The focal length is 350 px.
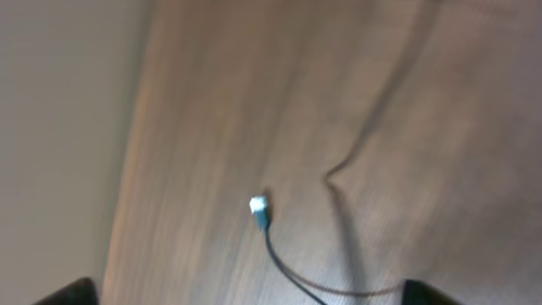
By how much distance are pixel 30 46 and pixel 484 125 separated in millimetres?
426

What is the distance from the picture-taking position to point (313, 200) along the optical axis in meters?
0.326

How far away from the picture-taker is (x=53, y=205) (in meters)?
0.441

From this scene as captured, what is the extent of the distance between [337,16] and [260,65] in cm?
8.7

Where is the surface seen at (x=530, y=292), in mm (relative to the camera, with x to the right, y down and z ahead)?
(172, 93, 236)

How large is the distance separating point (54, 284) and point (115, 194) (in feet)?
0.508

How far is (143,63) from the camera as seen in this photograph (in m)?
0.459

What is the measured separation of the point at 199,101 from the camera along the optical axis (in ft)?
1.329

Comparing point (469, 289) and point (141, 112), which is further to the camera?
point (141, 112)

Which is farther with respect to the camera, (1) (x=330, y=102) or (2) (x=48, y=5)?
(2) (x=48, y=5)

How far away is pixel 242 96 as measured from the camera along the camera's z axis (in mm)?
369

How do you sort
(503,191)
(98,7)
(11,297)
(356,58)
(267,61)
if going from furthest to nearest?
(11,297)
(98,7)
(267,61)
(356,58)
(503,191)

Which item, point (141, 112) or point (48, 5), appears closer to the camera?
point (48, 5)

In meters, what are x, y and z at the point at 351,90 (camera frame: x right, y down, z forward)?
(0.068, -0.052, 0.304)

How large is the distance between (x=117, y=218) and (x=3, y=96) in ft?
0.735

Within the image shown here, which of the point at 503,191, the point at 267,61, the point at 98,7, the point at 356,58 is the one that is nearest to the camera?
the point at 503,191

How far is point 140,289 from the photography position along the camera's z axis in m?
0.480

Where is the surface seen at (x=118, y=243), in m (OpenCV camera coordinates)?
(-0.226, 0.136, 0.506)

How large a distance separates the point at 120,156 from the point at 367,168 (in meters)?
0.355

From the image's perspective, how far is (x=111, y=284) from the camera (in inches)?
20.50

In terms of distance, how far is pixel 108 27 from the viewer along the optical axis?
16.36 inches

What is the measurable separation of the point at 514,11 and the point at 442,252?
0.565 ft

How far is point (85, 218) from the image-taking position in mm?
483
